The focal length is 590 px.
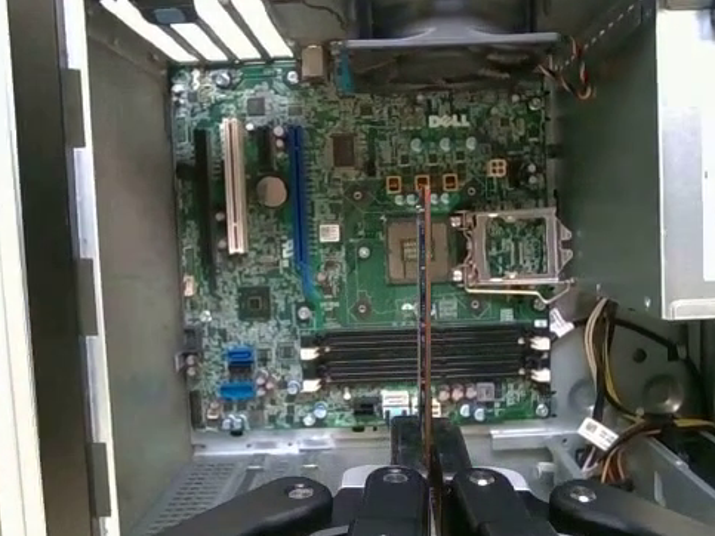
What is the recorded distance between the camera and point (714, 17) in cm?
22.7

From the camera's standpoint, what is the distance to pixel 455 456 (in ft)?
0.451

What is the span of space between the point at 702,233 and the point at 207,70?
305 mm

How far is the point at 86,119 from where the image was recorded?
0.782 ft

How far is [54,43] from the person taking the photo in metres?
0.231

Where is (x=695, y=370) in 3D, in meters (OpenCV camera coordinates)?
(0.230, 0.070, 0.388)

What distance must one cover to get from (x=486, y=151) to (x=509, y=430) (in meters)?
0.189

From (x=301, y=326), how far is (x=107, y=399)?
0.161m

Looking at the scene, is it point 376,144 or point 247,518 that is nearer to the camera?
point 247,518

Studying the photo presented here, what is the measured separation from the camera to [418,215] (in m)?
0.378

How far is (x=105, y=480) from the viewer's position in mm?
251

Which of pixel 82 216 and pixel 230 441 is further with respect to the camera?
pixel 230 441

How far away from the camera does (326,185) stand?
0.384 meters

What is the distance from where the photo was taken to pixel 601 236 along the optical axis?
30.7 centimetres

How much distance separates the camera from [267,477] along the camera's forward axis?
377mm

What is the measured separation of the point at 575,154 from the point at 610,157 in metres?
0.058

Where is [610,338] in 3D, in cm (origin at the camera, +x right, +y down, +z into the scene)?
(16.9, 4.7, 38.4)

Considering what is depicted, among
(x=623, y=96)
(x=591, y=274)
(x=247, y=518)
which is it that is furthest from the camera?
(x=591, y=274)

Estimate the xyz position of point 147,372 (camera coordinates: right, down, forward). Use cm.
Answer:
(-12.1, 6.0, 34.2)

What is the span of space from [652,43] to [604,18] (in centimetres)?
4.8

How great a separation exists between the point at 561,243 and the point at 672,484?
149 mm

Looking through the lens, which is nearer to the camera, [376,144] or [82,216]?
[82,216]

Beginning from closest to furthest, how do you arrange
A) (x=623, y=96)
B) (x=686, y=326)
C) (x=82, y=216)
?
(x=82, y=216), (x=623, y=96), (x=686, y=326)
